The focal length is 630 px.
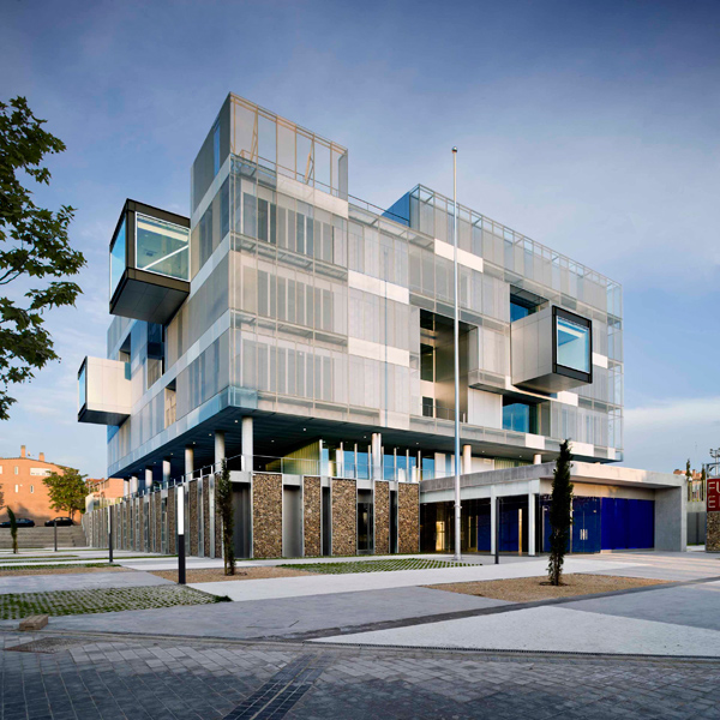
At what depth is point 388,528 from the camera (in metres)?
38.0

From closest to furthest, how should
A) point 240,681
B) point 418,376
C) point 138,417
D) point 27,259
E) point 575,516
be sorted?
1. point 240,681
2. point 27,259
3. point 575,516
4. point 418,376
5. point 138,417

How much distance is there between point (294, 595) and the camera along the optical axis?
15.4 meters

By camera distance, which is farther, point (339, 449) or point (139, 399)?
point (139, 399)

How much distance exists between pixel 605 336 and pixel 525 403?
11.3 meters

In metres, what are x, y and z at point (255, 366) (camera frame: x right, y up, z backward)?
(-5.54, -0.35, -33.41)

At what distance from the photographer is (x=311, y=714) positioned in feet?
20.6

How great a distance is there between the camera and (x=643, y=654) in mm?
8766

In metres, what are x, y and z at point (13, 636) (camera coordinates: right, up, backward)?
(-5.50, -4.39, -10.05)

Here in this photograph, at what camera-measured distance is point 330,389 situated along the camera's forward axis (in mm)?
36594

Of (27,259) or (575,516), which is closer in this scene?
(27,259)

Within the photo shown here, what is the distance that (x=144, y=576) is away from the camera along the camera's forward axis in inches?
814

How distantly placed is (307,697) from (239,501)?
27264mm

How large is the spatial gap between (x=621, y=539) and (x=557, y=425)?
1471 cm

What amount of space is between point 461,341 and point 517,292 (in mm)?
7549

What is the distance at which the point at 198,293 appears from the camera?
126 ft

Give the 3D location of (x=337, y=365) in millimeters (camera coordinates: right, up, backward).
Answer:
(-1302, -317, -37156)

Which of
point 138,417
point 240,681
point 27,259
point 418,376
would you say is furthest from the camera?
point 138,417

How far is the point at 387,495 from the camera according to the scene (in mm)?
38469

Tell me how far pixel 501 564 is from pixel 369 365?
51.7ft

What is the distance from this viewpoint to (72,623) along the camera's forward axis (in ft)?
36.9

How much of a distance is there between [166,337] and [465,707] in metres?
43.0
